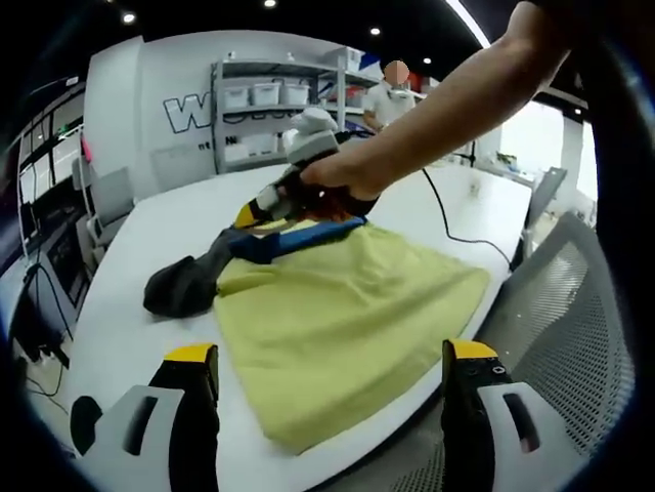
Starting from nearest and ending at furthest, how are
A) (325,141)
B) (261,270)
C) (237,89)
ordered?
(325,141)
(261,270)
(237,89)

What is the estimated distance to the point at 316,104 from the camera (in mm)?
2710

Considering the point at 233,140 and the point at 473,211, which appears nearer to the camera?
the point at 473,211

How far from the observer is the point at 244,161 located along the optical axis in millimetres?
1970

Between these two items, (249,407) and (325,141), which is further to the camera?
(325,141)

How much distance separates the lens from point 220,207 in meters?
0.564

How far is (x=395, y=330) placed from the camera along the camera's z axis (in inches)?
8.43

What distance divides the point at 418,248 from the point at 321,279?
7.52 inches

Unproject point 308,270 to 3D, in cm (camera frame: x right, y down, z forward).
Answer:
(-3.2, 3.4, 30.0)

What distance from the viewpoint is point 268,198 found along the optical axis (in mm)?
255

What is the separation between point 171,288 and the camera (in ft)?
0.733

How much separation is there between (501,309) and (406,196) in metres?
0.484

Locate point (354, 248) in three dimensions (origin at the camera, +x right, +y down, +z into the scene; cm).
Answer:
(3.8, 0.5, 35.7)

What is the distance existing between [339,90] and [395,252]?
2.671m

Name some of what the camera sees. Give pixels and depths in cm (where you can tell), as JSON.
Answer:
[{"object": "white table", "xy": [154, 224], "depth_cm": 47.9}, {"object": "grey mesh chair", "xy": [573, 308]}, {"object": "black cable", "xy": [451, 237]}, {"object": "dark sleeve", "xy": [180, 287], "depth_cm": 22.7}, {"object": "person", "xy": [393, 97], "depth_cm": 148.7}, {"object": "yellow-green shirt", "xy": [349, 308], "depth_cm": 24.3}]

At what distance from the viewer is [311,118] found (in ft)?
0.779

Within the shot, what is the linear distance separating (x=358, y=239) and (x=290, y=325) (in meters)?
0.202

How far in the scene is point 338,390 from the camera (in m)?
0.153
